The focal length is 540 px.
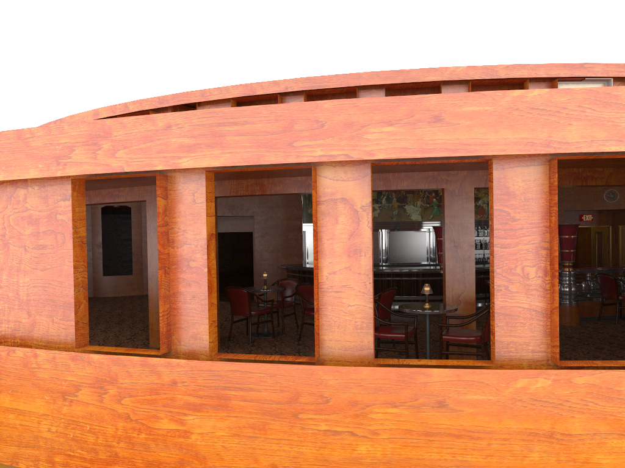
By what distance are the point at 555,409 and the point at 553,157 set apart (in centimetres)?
175

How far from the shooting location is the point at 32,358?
15.3ft

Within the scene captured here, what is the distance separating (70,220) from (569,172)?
5.35m

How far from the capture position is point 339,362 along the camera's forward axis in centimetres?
408

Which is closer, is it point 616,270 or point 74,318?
point 74,318

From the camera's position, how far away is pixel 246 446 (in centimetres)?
404

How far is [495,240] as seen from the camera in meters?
3.89

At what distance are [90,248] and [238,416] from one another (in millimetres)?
11058

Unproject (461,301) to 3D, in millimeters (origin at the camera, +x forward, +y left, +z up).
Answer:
(6342, -1749, -709)

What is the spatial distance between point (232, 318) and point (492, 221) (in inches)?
194

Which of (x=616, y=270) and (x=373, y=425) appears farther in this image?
(x=616, y=270)

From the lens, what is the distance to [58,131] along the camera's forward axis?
4.49 metres

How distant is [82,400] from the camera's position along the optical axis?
446 centimetres

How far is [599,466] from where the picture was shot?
366 cm

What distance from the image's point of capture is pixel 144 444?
4282 mm

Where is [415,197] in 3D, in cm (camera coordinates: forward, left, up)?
(1585, -303, 130)

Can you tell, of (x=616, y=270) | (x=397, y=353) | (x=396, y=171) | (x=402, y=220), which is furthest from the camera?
(x=402, y=220)

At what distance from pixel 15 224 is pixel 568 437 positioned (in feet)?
16.1

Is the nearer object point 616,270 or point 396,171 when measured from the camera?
point 396,171

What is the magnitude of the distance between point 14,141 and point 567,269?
7.86 metres

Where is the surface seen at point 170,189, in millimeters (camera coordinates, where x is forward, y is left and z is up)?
(4397, 1153, 426)

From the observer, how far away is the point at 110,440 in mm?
4381

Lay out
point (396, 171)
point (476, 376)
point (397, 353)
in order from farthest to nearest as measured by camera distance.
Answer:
point (397, 353), point (396, 171), point (476, 376)
